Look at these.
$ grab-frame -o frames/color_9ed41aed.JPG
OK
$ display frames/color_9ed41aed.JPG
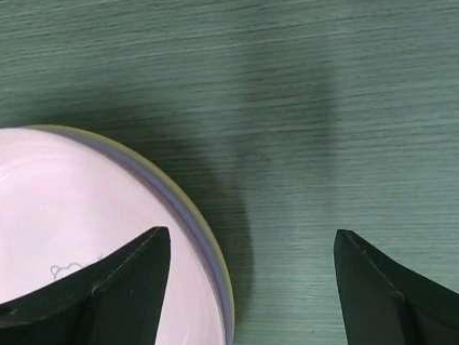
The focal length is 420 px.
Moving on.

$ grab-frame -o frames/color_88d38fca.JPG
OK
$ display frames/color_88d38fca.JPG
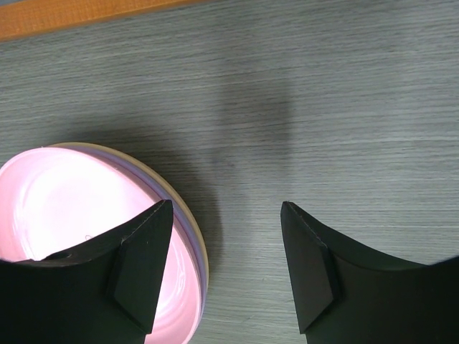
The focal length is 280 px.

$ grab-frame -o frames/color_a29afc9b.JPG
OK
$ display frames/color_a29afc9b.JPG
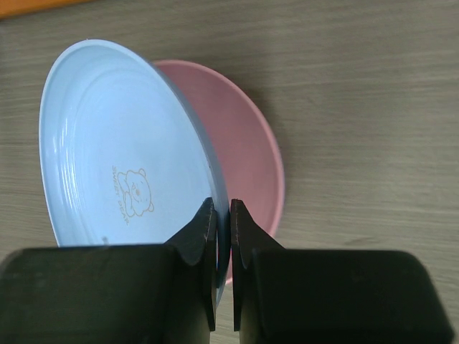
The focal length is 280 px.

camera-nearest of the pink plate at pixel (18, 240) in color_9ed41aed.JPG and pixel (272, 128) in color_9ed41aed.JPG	Pixel (272, 128) in color_9ed41aed.JPG.
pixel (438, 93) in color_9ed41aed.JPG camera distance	20 cm.
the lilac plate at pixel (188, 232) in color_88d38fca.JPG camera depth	19 cm.
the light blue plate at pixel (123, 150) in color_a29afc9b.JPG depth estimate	19 cm.
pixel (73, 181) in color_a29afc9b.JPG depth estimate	23 cm.
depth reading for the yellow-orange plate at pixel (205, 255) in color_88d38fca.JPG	21 cm.
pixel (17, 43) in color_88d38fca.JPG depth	22 cm.
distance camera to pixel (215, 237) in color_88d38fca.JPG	24 cm.
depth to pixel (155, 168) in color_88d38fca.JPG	23 cm.
